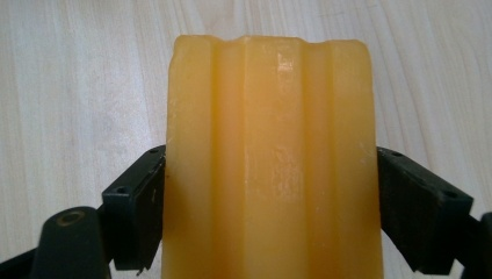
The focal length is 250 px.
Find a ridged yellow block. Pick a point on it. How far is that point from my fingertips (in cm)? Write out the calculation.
Where the fingertips would meet: pixel (265, 154), depth ≈ 11.2 cm
Ridged yellow block: pixel (272, 205), depth ≈ 7.2 cm
Forward = object depth - fingertip depth = 7.2 - 11.2 = -4.0 cm
Right of the fingertips ≈ -0.1 cm
Down from the fingertips ≈ 1.2 cm
Distance = sqrt(forward^2 + right^2 + down^2) = sqrt((-4.0)^2 + (-0.1)^2 + 1.2^2) = 4.2 cm
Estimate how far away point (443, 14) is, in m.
0.186
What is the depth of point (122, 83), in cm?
17.2
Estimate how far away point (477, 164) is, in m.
0.175
